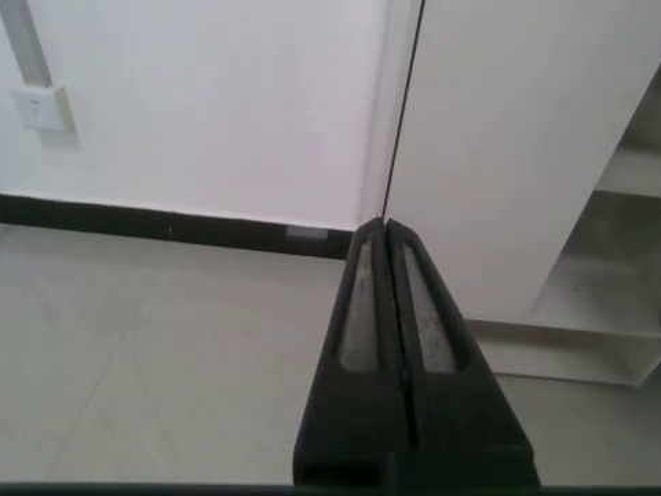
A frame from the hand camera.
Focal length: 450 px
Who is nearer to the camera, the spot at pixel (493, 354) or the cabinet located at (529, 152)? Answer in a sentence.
It's the cabinet located at (529, 152).
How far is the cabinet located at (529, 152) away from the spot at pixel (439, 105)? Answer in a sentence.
That's roughly 100 millimeters.
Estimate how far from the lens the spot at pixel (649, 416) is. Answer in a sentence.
It's 611 millimeters away.
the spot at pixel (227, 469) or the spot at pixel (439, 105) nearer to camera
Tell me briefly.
Closer: the spot at pixel (439, 105)
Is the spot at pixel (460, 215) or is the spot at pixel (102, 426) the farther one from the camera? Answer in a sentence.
The spot at pixel (102, 426) is the farther one.
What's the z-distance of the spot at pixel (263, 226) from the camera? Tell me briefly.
726 millimeters from the camera.
